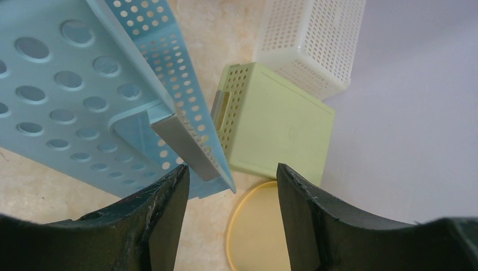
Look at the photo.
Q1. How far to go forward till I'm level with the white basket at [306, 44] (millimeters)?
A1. Something like 371 millimeters.

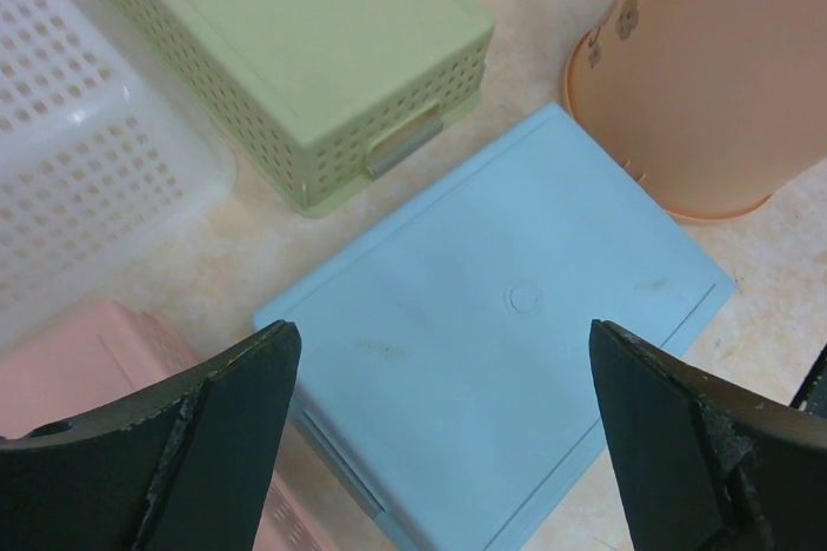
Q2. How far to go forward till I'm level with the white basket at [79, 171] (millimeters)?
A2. Something like 152 millimeters.

